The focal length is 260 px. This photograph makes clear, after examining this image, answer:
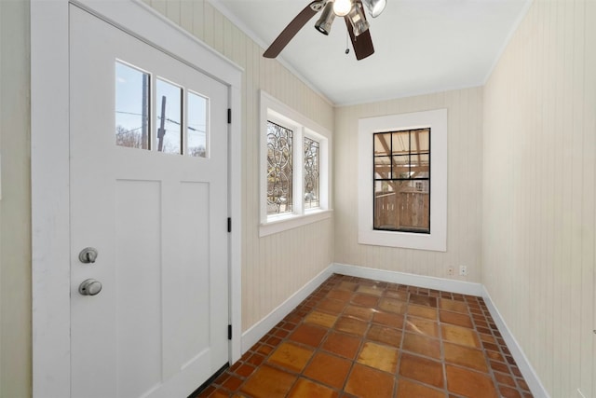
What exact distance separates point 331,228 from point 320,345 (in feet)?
6.32

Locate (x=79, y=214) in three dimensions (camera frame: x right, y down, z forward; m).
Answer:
(-0.94, 0.07, 1.11)

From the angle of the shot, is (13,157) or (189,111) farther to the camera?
(189,111)

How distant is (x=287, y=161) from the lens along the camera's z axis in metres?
2.96

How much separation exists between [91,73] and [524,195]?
8.77 feet

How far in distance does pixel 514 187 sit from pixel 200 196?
7.82ft

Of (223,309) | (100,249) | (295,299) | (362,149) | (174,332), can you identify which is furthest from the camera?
(362,149)

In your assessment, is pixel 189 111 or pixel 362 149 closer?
pixel 189 111

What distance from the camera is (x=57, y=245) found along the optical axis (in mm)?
1041

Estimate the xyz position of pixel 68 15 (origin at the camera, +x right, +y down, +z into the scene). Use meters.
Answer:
(-0.94, -0.75, 1.05)

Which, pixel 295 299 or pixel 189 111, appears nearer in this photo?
pixel 189 111

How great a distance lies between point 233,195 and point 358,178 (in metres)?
2.38

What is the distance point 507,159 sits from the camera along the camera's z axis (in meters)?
2.21

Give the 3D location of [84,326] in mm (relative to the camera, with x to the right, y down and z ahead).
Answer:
(-942, 563, 1136)

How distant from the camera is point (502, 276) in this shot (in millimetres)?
2346

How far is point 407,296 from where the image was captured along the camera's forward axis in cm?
316

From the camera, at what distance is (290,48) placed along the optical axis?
239 centimetres

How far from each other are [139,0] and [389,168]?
3304 mm

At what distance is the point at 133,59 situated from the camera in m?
1.30

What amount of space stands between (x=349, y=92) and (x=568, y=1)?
228 cm

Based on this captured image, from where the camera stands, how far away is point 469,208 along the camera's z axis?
3.23 m

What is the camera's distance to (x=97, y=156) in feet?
3.82

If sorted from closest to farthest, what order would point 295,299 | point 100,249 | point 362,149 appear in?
point 100,249 < point 295,299 < point 362,149
